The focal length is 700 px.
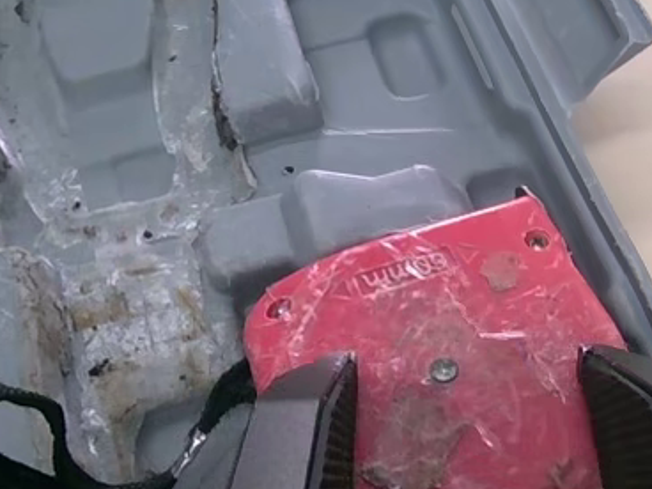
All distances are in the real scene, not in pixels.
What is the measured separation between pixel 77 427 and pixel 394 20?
114 millimetres

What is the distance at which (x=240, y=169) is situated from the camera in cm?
15.4

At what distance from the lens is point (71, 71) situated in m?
0.174

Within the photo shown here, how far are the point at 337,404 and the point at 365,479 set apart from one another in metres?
0.029

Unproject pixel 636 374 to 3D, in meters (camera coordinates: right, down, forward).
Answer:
(0.036, 0.015, 0.077)

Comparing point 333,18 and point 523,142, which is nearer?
point 523,142

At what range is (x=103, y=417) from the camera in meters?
0.129

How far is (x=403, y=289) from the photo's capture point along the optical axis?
11.8 cm

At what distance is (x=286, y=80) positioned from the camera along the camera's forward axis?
157mm

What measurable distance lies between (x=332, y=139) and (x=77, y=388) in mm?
72

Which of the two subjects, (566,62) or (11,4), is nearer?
(566,62)

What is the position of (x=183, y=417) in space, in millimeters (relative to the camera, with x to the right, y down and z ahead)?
(-26, 32, 128)

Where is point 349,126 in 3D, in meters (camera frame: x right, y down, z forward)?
(0.006, -0.026, 0.155)

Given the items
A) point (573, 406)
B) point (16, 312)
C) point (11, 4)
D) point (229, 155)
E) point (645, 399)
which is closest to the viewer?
point (645, 399)

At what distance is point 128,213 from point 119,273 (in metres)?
0.015

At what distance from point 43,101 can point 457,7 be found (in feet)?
0.321

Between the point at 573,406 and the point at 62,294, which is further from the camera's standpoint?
the point at 62,294

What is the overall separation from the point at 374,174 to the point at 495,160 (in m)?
0.026

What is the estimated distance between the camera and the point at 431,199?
5.20 inches

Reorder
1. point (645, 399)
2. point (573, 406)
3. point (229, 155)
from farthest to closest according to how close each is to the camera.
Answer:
point (229, 155) > point (573, 406) > point (645, 399)

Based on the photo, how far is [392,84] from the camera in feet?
0.526

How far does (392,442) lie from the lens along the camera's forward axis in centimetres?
10.5

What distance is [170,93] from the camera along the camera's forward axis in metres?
0.168
